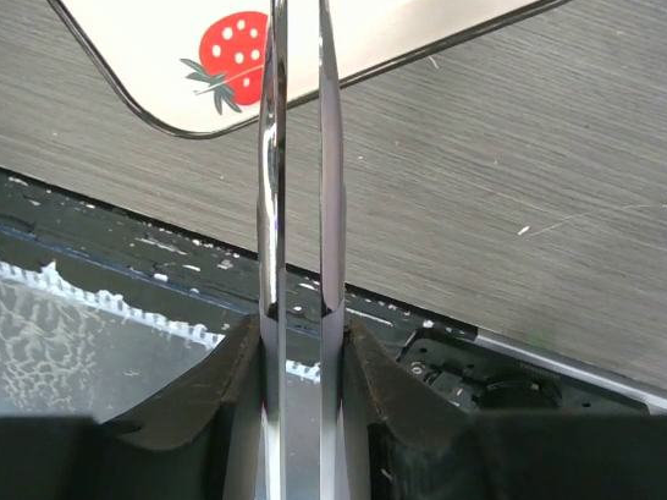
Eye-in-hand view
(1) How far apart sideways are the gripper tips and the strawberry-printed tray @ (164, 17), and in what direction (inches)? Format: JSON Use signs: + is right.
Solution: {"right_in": -2.9}
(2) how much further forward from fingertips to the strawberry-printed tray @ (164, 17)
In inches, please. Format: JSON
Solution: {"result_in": 7.5}
